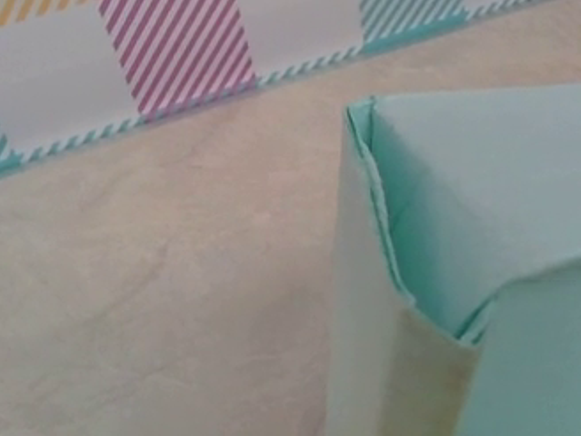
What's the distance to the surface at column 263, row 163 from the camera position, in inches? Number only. 16.8
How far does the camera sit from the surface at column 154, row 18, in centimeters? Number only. 47.2
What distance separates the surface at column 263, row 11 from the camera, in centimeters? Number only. 49.2
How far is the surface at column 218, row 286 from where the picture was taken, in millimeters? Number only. 360
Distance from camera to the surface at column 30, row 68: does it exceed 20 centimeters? Yep
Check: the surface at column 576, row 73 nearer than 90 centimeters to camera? Yep
